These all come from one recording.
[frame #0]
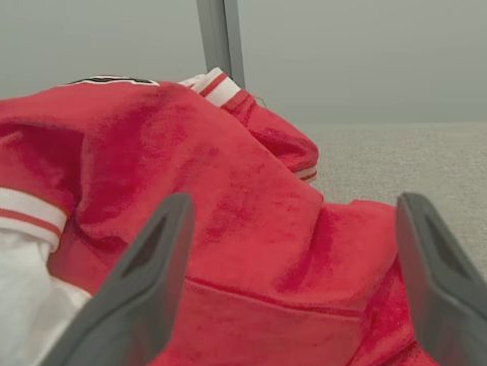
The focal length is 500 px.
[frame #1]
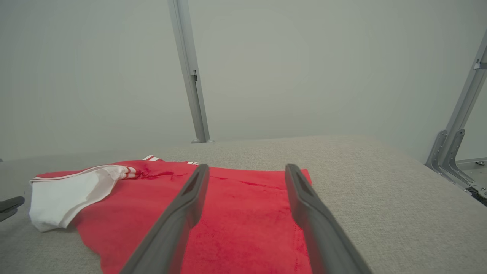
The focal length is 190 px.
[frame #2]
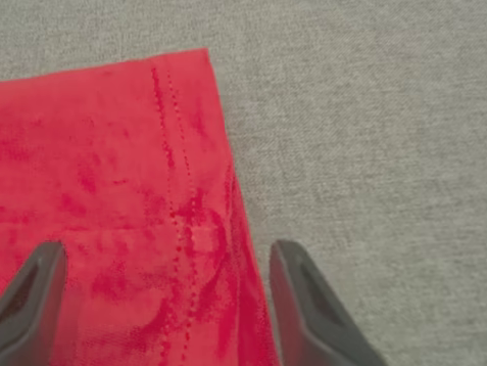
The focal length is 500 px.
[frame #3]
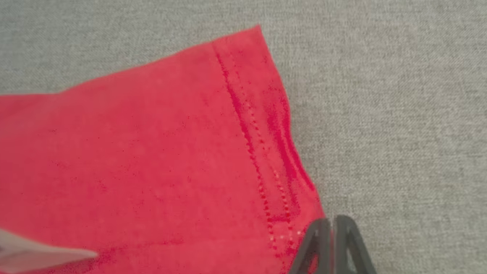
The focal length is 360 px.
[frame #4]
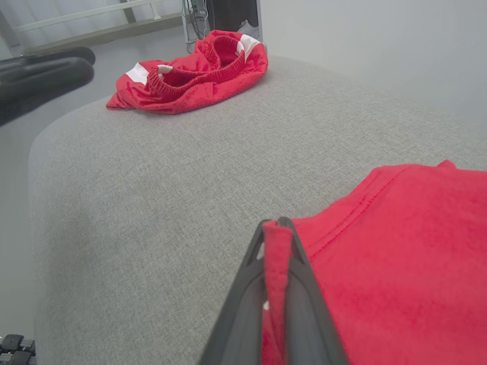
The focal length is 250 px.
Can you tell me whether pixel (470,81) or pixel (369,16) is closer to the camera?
Pixel (470,81).
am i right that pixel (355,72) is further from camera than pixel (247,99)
Yes.
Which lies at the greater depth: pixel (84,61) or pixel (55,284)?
Pixel (55,284).
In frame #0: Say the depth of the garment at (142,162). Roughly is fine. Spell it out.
Twenty-two centimetres.
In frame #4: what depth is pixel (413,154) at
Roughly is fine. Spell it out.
Twenty-one centimetres.
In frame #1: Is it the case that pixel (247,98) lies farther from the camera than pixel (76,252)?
Yes.
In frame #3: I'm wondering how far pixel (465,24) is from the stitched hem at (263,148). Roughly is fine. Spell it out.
Eleven centimetres.
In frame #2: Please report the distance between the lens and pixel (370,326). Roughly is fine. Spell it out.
Eleven centimetres.
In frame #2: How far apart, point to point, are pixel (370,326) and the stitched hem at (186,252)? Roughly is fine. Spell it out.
Four centimetres.
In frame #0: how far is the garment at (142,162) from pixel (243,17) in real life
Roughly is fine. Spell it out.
Fifty-three centimetres.
